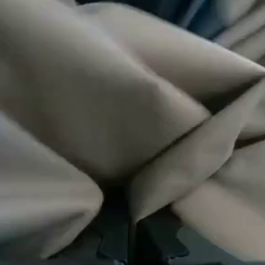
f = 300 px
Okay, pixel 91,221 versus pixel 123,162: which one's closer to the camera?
Pixel 91,221.
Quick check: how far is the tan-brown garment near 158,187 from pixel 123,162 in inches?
0.6 in.
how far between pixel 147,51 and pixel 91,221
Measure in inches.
2.1 in.
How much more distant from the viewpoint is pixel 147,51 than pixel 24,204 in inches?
1.0 in.
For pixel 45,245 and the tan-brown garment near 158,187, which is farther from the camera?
The tan-brown garment near 158,187.
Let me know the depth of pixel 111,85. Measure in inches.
3.3 in.
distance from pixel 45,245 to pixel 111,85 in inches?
1.8 in.
